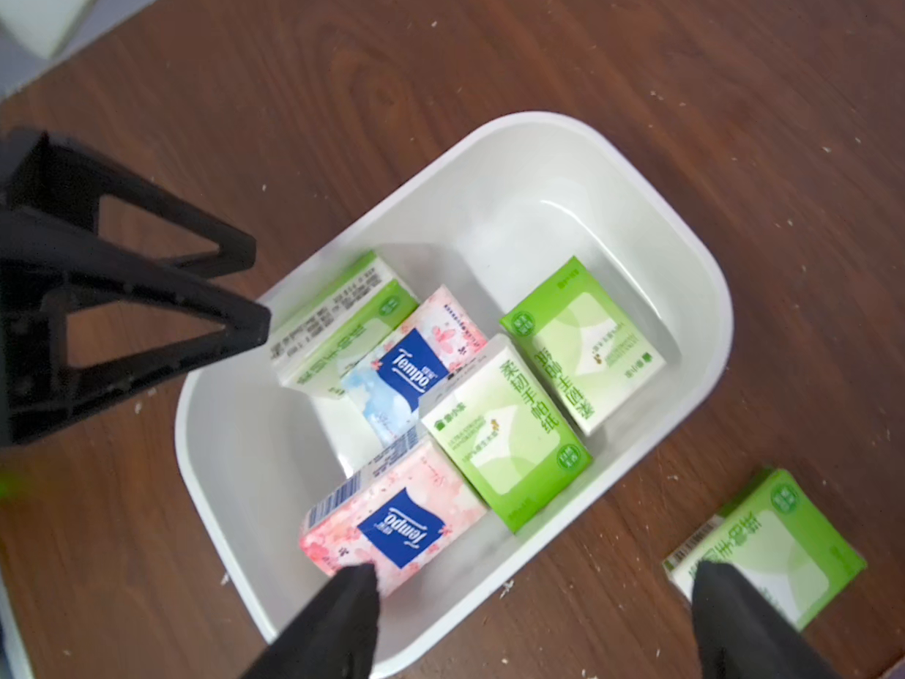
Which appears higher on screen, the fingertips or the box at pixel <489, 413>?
the box at pixel <489, 413>
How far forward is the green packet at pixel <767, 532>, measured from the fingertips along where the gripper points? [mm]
104 mm
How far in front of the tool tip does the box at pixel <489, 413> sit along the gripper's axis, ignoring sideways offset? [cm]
13.0 cm
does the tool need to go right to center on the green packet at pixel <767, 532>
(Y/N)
Y
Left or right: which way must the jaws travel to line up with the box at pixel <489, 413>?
left
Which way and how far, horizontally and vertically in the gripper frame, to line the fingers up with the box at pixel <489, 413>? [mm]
left 14 mm, then down 57 mm
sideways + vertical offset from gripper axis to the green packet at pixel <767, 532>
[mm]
right 117 mm, then down 101 mm
